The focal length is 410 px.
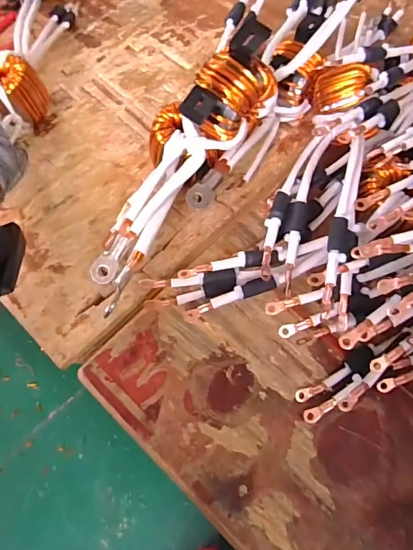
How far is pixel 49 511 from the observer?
979mm

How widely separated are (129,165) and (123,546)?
0.868m

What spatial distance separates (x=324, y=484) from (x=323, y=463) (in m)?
0.017

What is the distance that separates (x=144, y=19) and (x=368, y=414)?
2.003ft

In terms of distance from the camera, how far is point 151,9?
0.621 m

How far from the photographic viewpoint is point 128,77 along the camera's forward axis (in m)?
0.559

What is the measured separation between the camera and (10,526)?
3.145 ft

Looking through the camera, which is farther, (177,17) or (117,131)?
(177,17)

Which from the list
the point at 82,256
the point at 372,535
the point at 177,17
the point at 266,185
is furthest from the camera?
the point at 177,17

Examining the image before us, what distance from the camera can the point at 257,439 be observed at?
370 millimetres

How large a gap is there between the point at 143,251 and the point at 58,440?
83.6 cm

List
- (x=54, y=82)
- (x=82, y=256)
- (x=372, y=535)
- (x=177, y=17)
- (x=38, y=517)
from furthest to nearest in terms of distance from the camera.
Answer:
1. (x=38, y=517)
2. (x=177, y=17)
3. (x=54, y=82)
4. (x=82, y=256)
5. (x=372, y=535)

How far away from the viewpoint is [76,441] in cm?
104.0

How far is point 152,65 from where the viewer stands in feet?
1.869

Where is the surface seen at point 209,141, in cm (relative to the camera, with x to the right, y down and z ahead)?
(0.3, -13.0, 39.8)

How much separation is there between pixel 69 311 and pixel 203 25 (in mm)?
465

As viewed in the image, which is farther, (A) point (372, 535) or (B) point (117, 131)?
(B) point (117, 131)

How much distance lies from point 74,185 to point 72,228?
60 millimetres

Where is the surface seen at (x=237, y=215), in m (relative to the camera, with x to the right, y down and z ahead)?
(0.036, -0.068, 0.471)

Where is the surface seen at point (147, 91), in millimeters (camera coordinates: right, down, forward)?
(-79, -246, 548)

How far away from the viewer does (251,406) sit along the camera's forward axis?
0.382 meters

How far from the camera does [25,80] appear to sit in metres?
0.471

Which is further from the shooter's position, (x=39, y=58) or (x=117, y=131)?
(x=39, y=58)
